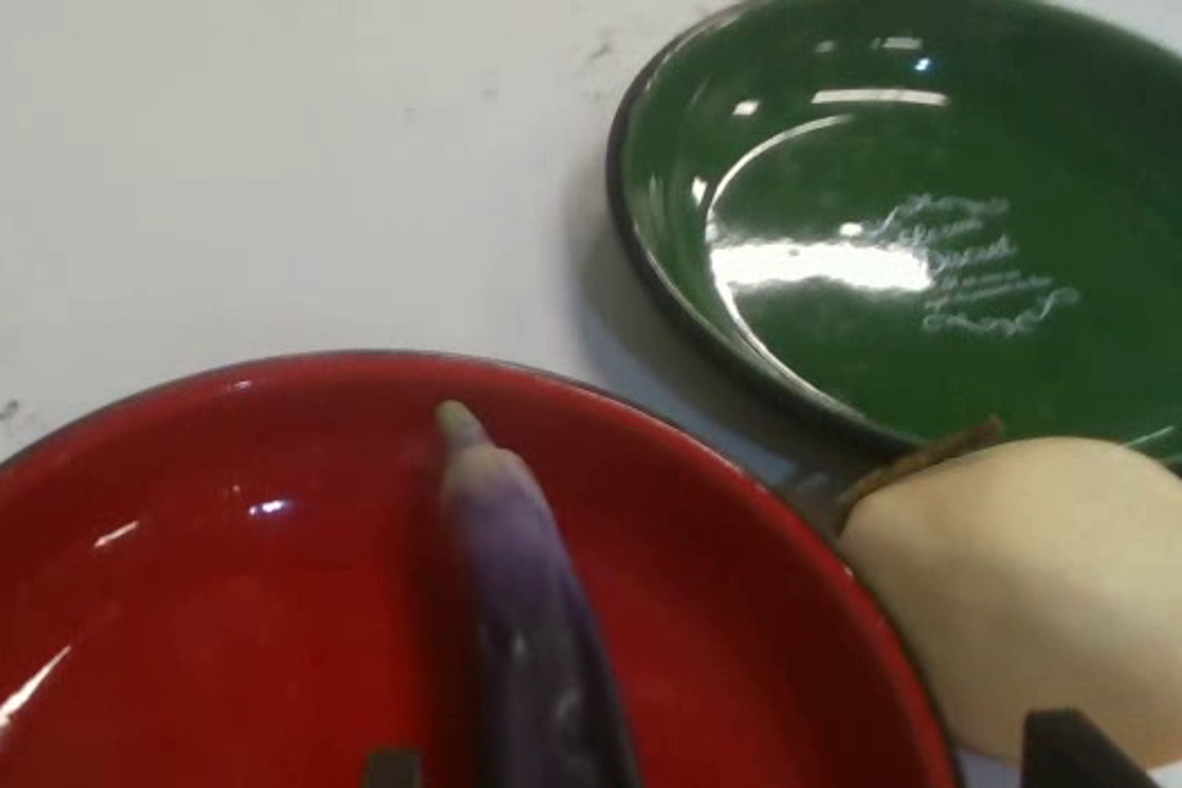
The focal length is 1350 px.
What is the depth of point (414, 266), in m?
0.421
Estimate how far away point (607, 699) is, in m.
0.292
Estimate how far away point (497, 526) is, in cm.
31.7
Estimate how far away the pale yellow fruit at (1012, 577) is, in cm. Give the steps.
True span ≈ 7.4 cm
Edge pixels: (1012, 443), (1012, 764)
Span in the image = 764 − 443 = 321 px
Depth = focal length × true span / span in the image = 1350 × 7.4 / 321 = 31.1 cm
